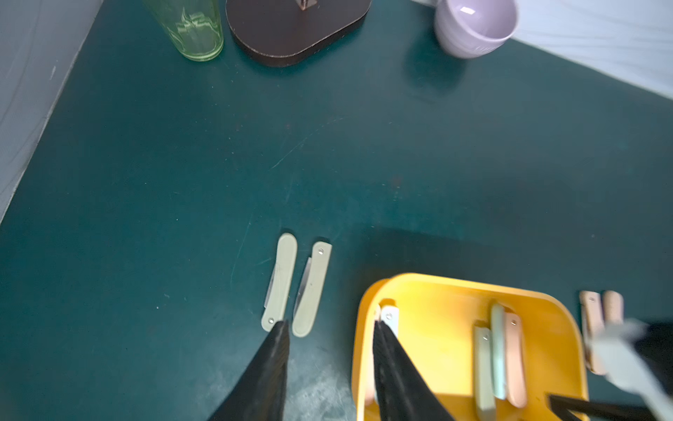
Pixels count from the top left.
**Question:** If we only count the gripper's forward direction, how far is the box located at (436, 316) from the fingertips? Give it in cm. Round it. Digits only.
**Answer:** 14

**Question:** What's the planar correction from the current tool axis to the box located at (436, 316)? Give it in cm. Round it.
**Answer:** right by 13, down by 16

